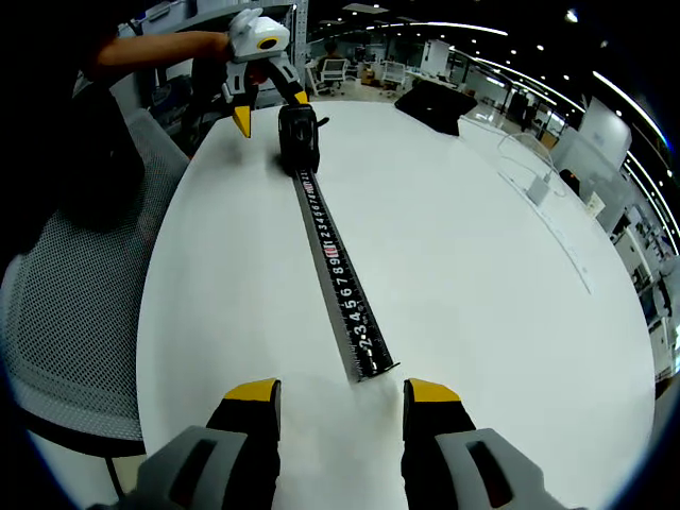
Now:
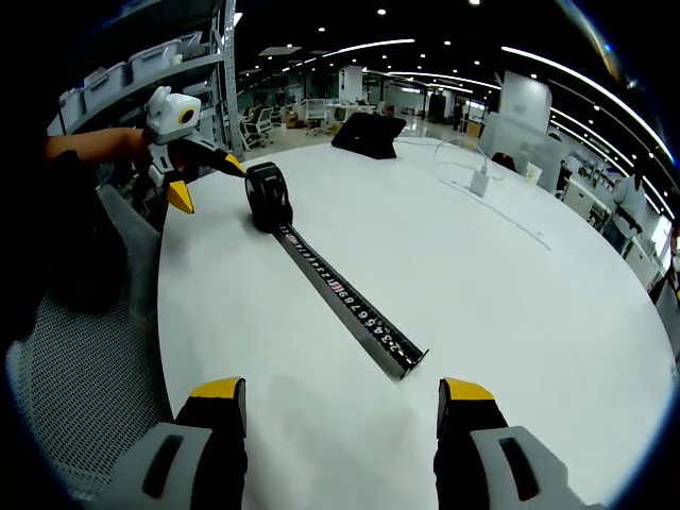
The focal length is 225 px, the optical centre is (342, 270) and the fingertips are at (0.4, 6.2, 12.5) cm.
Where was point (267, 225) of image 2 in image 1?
[289, 168]
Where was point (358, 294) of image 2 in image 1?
[351, 267]
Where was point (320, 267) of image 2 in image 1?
[324, 224]
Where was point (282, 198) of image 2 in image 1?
[310, 142]
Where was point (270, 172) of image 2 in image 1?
[303, 114]
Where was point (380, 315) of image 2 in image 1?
[365, 298]
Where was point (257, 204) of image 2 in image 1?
[285, 144]
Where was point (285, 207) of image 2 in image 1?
[312, 153]
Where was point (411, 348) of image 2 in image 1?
[382, 352]
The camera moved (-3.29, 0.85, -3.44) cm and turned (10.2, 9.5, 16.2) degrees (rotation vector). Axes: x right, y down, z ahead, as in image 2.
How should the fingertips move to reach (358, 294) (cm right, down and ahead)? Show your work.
In image 1: (351, 267)
Lens distortion: small
Corrected for the turn = (351, 267) rotated by (-10.2, -9.5, -16.2) degrees = (318, 310)
Parallax in x = 318 - 358 = -40 px
Pixels from centre = 318 - 342 = -24 px
Depth = (focal length · move right - pixels from centre · move ahead) / parallax = (225 · (-3.29) - (-24) · (-3.44)) / (-40) = (-740.25 - 82.56) / (-40) = -822.81 / (-40) = 20.6 cm
Right of the camera = (x - centre x) · depth / focal length = (358 - 342) · 20.6 / 225 = 1.5 cm
Down from the camera = (y - centre y) · depth / focal length = (294 - 270) · 20.6 / 225 = 2.2 cm
Offset = (right, down, depth) - fingertips = (1.5, 2.2, 20.6) - (0.4, 6.2, 12.5) = (1.1, -4.0, 8.1) cm
Would closing now pinch that exact spot? no
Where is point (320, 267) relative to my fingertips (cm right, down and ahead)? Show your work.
In image 1: (324, 224)
Lens distortion: small
Corrected for the turn = (324, 224) rotated by (-10.2, -9.5, -16.2) degrees = (280, 276)
Parallax in x = 280 - 320 = -40 px
Pixels from centre = 280 - 342 = -62 px
Depth = (focal length · move right - pixels from centre · move ahead) / parallax = (225 · (-3.29) - (-62) · (-3.44)) / (-40) = (-740.25 - 213.28) / (-40) = -953.53 / (-40) = 23.8 cm
Right of the camera = (x - centre x) · depth / focal length = (320 - 342) · 23.8 / 225 = -2.3 cm
Down from the camera = (y - centre y) · depth / focal length = (267 - 270) · 23.8 / 225 = -0.3 cm
Offset = (right, down, depth) - fingertips = (-2.3, -0.3, 23.8) - (0.4, 6.2, 12.5) = (-2.7, -6.5, 11.3) cm
Would closing now pinch that exact spot? no
